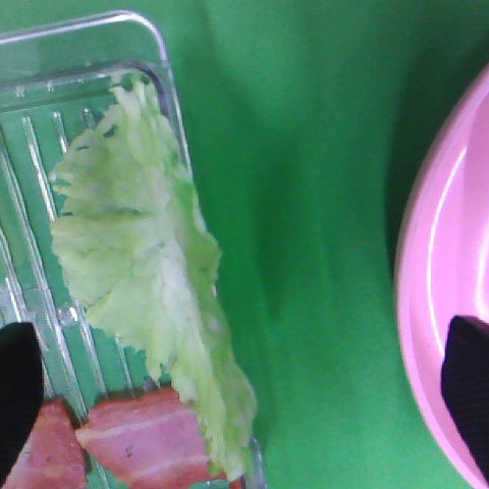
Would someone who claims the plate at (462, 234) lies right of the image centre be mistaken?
no

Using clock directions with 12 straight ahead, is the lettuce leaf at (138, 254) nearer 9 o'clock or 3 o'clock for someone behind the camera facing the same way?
9 o'clock

